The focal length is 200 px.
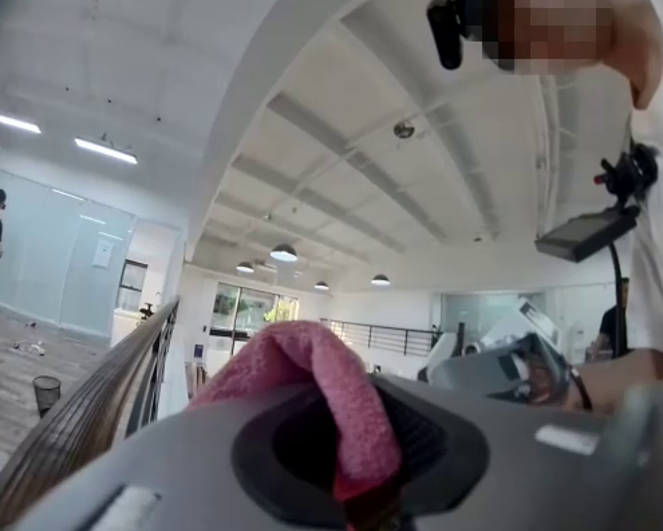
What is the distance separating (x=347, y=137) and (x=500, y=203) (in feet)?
10.36

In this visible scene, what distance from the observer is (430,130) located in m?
1.93

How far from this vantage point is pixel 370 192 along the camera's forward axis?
3.95 m

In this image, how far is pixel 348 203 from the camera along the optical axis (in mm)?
4424

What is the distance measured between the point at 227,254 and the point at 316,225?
3242 mm

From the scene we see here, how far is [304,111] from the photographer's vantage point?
7.893 feet

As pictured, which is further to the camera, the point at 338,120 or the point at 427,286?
the point at 427,286

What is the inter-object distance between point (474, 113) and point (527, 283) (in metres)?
4.42

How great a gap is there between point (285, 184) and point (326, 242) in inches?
94.75

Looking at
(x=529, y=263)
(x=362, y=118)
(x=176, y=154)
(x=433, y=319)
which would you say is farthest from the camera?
(x=433, y=319)

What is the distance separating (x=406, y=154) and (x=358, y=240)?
3.32 meters

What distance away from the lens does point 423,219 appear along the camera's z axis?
4.45 metres

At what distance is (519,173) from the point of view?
91.18 inches

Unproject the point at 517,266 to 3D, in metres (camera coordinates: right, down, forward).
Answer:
(4.727, -0.022, 3.992)

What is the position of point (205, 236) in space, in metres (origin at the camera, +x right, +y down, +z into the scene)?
(-4.033, -0.935, 6.024)

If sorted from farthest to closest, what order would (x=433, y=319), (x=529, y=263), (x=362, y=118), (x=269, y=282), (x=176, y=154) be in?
(x=269, y=282) → (x=433, y=319) → (x=529, y=263) → (x=176, y=154) → (x=362, y=118)

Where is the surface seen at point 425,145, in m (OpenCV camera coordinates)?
(1.334, -1.772, 2.550)

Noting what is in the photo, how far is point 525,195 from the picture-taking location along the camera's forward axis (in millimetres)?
2677

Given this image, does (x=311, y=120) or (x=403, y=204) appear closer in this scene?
(x=311, y=120)

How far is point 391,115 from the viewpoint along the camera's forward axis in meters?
2.23

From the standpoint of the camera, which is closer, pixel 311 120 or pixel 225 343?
pixel 311 120

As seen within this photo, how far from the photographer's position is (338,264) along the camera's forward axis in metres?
7.51

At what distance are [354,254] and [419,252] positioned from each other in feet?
6.84
